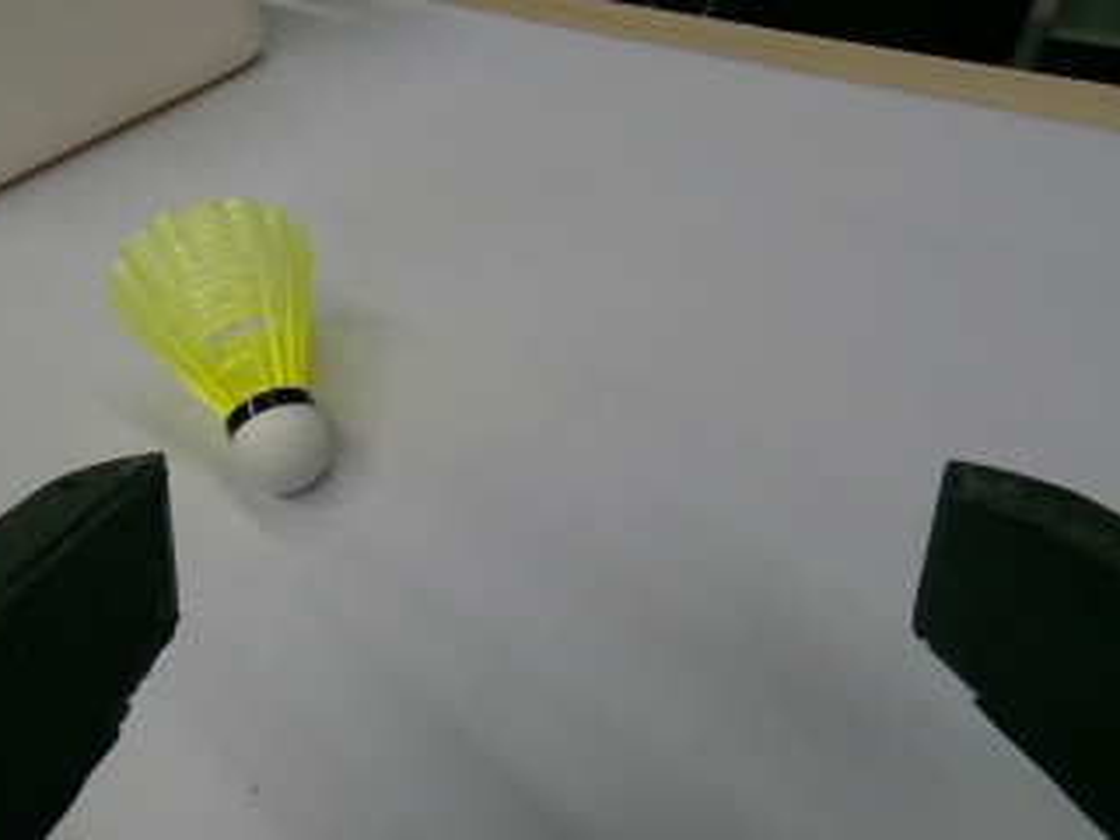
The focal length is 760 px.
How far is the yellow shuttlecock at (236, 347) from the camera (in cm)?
23.2
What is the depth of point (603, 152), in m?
0.33
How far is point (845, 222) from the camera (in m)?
0.27
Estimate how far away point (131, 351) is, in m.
0.27
